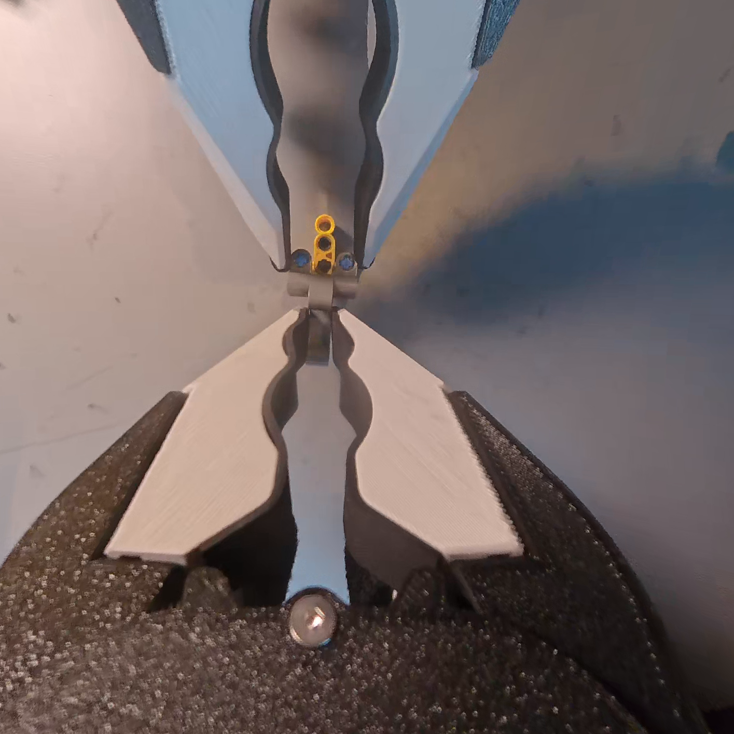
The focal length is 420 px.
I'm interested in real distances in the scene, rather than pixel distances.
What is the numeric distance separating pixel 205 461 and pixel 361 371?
0.044 m

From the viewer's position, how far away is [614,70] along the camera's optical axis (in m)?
0.167

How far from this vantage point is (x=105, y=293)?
15.6cm

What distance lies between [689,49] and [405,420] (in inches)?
7.49

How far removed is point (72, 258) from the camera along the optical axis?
153 millimetres

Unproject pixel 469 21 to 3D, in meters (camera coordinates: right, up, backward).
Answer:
(0.021, 0.074, -0.090)

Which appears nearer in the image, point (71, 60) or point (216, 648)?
point (216, 648)

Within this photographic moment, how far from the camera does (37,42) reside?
141 millimetres

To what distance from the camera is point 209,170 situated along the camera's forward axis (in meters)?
0.155

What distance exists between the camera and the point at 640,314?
0.181 metres

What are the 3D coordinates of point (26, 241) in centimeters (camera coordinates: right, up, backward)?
(-13.5, 4.9, -15.0)

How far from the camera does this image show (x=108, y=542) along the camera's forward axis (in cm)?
6.2

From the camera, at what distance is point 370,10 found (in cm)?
15.3

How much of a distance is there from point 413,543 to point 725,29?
0.225 metres

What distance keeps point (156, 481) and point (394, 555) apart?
0.043 metres

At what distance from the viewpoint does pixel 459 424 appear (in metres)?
0.091

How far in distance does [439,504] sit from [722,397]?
0.177 metres

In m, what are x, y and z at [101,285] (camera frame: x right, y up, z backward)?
(-0.107, 0.033, -0.156)

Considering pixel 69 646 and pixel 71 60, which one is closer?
pixel 69 646

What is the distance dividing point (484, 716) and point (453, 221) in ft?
0.509
